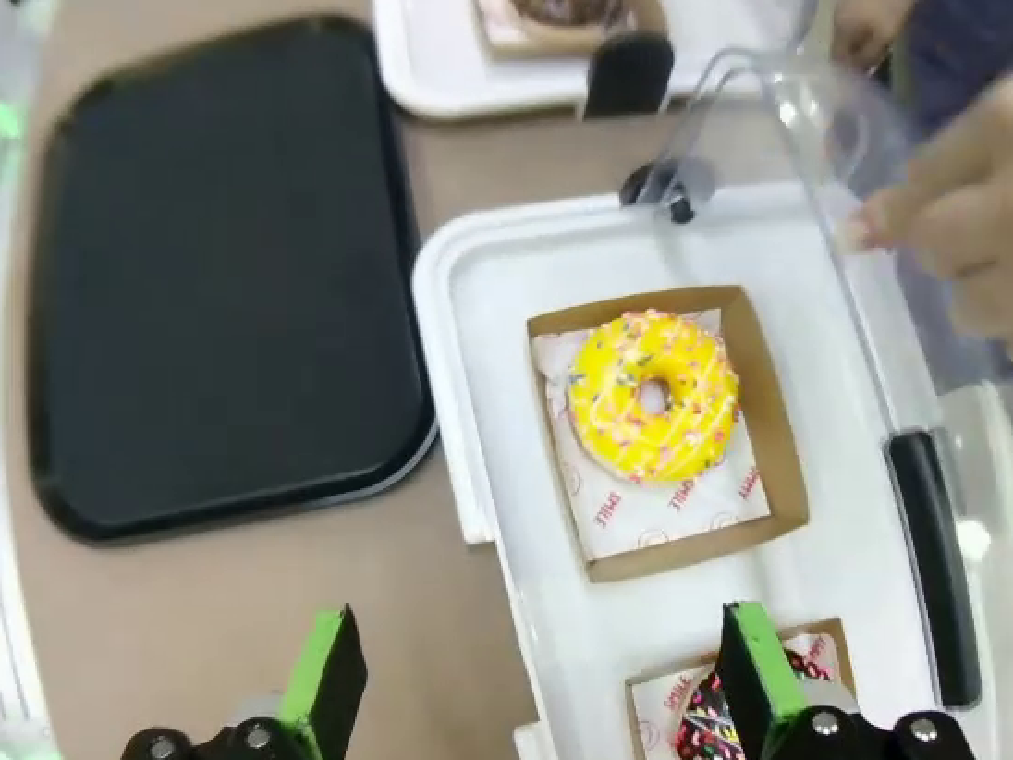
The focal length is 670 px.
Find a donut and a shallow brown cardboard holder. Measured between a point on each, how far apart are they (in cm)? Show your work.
Donut: pixel (649, 350), depth ~ 34.4 cm
Shallow brown cardboard holder: pixel (760, 396), depth ~ 37.2 cm
Difference across the image ~ 7.1 cm
Depth difference = 37.2 - 34.4 = 2.8 cm
Straight-line distance = sqrt(difference across the image**2 + depth difference**2) = sqrt(7.1**2 + 2.8**2) = 7.6 cm
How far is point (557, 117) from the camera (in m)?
0.418
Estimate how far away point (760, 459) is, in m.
0.376
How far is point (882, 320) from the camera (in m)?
0.202
